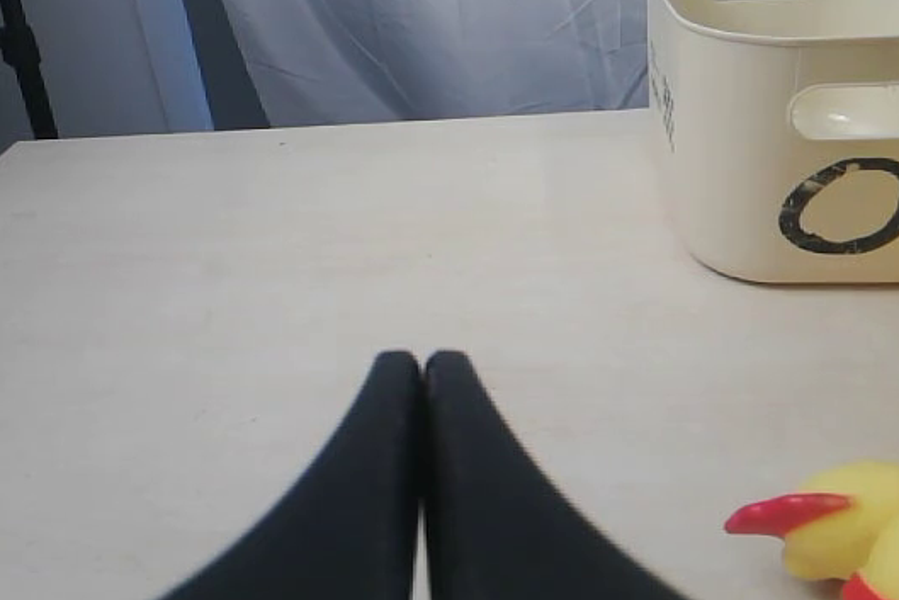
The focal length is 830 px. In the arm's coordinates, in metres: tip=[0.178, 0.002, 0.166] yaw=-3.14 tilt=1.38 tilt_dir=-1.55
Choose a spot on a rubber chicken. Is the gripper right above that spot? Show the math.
Rubber chicken: at (877, 526)
Where the gripper would land: below the image
Error right in the image ≈ 0.132 m
Error up in the image ≈ 0.085 m
Image right, in the arm's axes = (cos(yaw), sin(yaw)) = (cos(-3.14), sin(-3.14)) = (-1.000, -0.002)
Image up, in the arm's axes = (-sin(yaw), cos(yaw)) = (0.002, -1.000)
Move = error right × image right + error up × image up = 0.132 × (-1.000, -0.002) + 0.085 × (0.002, -1.000) = (-0.132, -0.085) m
Goal = tip + move = (0.178, 0.002) + (-0.132, -0.085) = (0.046, -0.083) m
Distance to move = √((-0.132)² + (-0.085)²) = 0.157 m
Lined up (within 0.02 m)? 0.157 ≥ 0.02, so no
